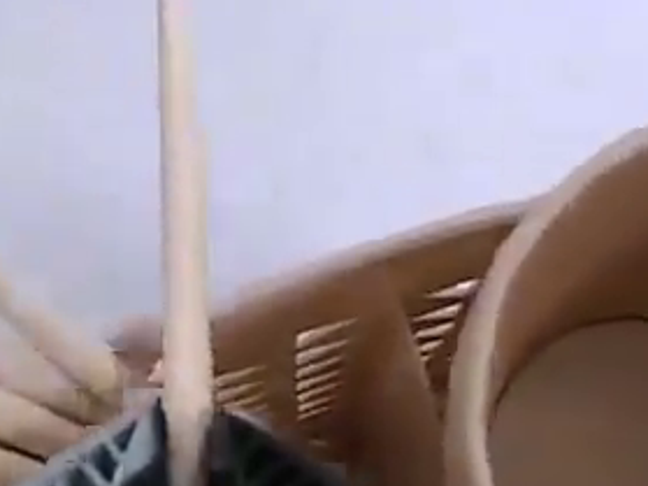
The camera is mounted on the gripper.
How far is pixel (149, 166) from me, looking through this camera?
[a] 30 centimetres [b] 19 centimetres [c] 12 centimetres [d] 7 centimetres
a
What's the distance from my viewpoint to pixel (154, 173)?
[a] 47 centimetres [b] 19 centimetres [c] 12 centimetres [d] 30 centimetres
d
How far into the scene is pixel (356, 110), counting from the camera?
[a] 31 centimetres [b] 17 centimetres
a
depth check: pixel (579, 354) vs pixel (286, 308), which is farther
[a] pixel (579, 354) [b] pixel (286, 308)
a
